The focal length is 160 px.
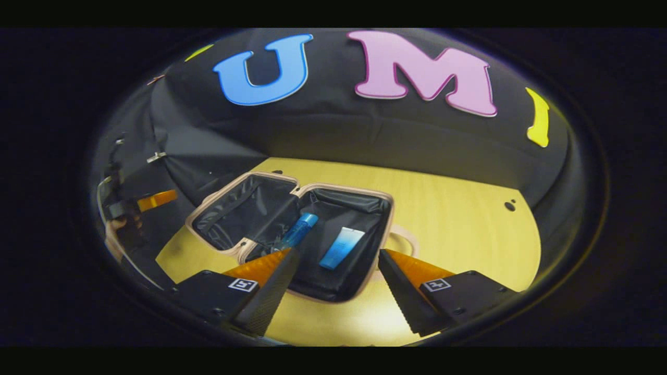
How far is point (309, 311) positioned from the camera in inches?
8.27

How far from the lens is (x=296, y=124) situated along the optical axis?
0.435 m

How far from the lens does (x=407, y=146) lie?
40.6 cm

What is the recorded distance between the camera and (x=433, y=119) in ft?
0.936

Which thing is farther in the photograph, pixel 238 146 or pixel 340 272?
pixel 238 146

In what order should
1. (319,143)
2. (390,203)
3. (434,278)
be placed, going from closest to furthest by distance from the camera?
(434,278), (390,203), (319,143)

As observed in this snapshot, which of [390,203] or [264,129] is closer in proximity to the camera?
[390,203]

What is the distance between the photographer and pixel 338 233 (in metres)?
0.338

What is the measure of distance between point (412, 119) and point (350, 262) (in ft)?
1.370

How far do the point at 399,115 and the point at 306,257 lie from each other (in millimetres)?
444

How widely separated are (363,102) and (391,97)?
0.075 meters

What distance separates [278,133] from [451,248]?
0.653m

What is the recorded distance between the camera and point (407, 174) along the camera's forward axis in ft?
1.589

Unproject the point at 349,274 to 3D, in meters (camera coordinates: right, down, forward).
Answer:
(0.030, 0.160, 0.267)

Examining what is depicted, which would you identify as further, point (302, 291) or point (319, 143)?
point (319, 143)

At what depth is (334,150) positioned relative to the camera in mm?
516

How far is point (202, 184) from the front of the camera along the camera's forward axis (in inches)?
20.10

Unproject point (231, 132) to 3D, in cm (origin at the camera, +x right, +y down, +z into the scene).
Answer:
(-45.0, -33.8, 50.5)

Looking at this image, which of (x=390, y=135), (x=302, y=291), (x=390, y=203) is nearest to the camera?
(x=302, y=291)

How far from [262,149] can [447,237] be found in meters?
0.735

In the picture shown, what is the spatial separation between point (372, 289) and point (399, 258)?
17.2 centimetres

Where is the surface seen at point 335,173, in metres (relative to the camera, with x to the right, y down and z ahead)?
(0.005, -0.100, 0.523)

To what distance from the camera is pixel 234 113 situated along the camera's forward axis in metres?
0.405
